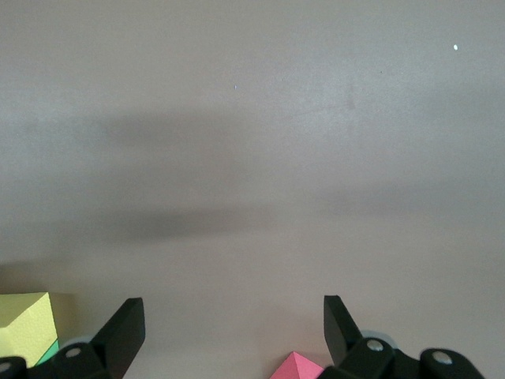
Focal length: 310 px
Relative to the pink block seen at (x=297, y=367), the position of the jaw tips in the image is higher.
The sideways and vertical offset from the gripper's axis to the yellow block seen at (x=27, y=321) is 22 cm to the left and 9 cm down.
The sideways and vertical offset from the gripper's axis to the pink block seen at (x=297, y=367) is 6 cm to the right and 16 cm down.
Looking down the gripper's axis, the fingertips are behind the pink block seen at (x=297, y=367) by 17 cm.
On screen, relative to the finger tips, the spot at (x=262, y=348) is lower.
